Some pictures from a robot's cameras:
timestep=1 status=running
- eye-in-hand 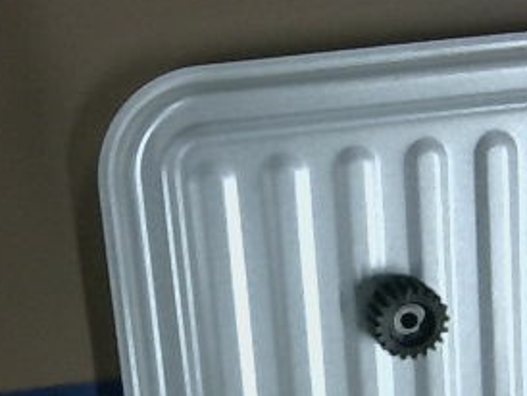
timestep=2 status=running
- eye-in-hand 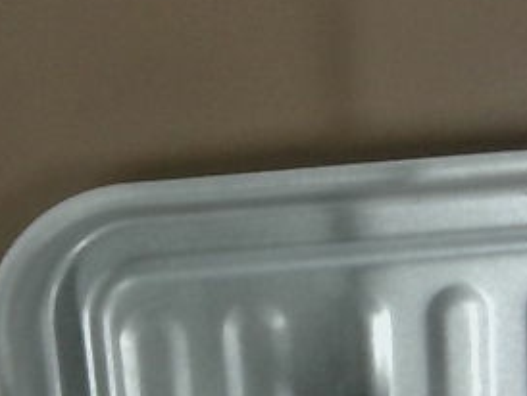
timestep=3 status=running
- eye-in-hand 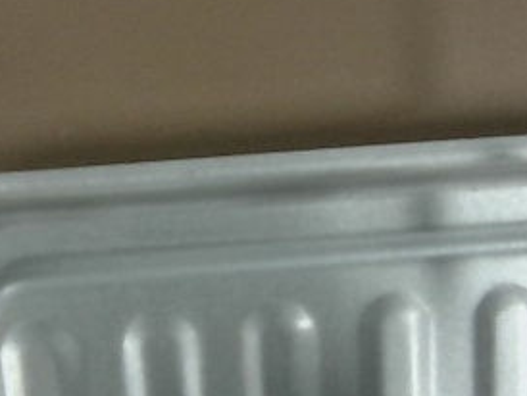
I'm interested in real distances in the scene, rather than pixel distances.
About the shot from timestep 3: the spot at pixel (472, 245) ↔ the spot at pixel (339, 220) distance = 2.3 centimetres
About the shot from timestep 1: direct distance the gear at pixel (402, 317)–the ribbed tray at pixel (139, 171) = 8.4 centimetres
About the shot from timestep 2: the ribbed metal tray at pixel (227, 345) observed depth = 17.4 centimetres
